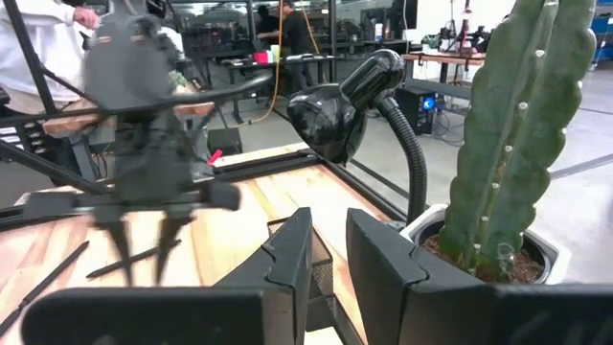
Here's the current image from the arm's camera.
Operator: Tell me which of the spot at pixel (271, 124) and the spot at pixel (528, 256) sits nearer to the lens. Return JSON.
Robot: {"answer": "spot at pixel (528, 256)"}
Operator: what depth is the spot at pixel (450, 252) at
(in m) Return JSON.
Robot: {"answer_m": 0.30}
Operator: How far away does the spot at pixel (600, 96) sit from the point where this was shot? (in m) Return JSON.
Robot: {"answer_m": 4.33}
